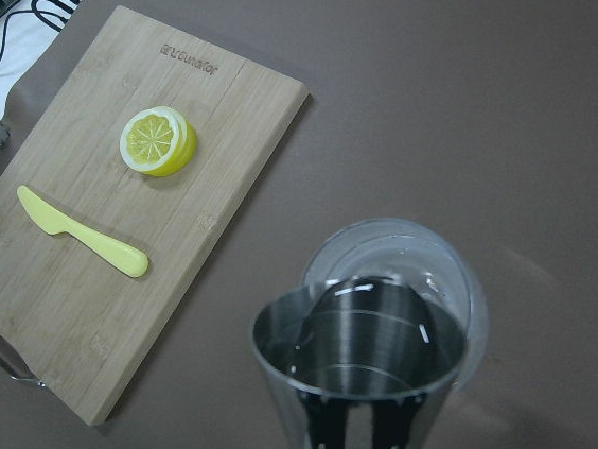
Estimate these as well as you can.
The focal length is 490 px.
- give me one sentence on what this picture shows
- A wooden cutting board with a toy-like lemon piece and a yellow knife sits on a brown surface, beside a clear round container partly hidden by a shiny metallic cup-shaped object in the foreground.
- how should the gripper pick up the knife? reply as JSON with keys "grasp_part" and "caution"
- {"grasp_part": "handle", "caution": "it lies flat, so come down from above and avoid pressing hard into the surface under it"}
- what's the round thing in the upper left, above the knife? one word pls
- Lemon
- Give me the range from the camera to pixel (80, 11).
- About 21.5 inches.
